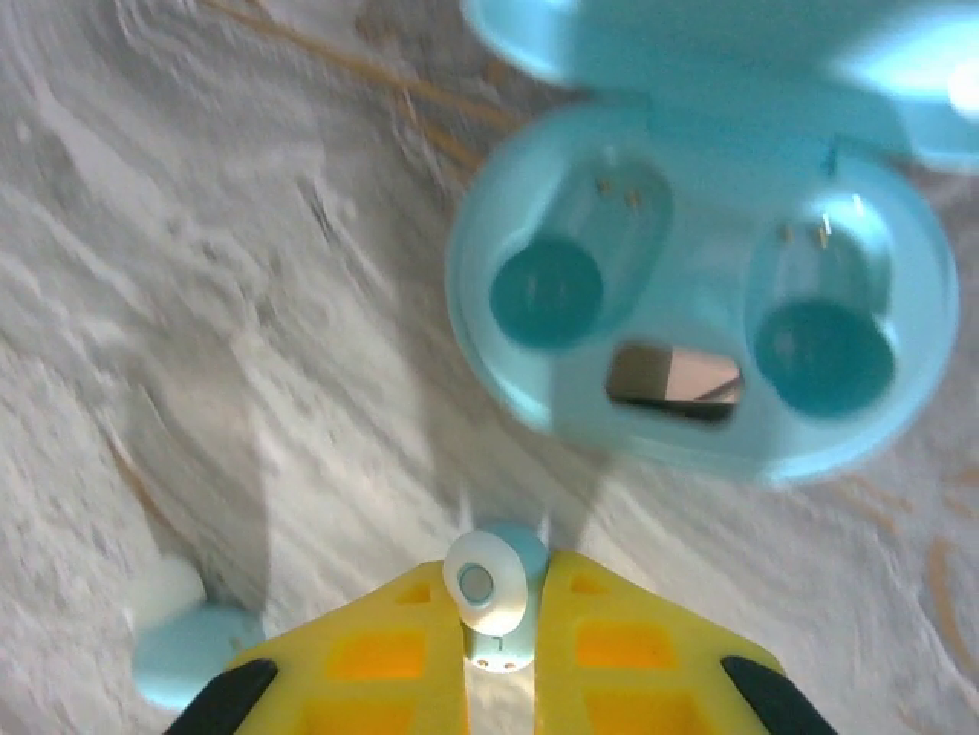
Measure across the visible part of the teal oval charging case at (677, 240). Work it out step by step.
Real size ≈ 5.6 cm
Edge pixels: (452, 240), (947, 240)
Apparent size = 947 − 452 = 495 px
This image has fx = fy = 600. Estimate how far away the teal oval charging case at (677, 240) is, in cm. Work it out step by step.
Depth = focal length × real size / apparent size = 600 × 5.6 / 495 = 6.8 cm
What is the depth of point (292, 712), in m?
0.06
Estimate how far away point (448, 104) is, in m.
0.09
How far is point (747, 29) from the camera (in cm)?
7.3
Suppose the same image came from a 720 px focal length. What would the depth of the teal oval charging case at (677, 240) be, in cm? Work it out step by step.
Depth = focal length × real size / apparent size = 720 × 5.6 / 495 = 8.1 cm
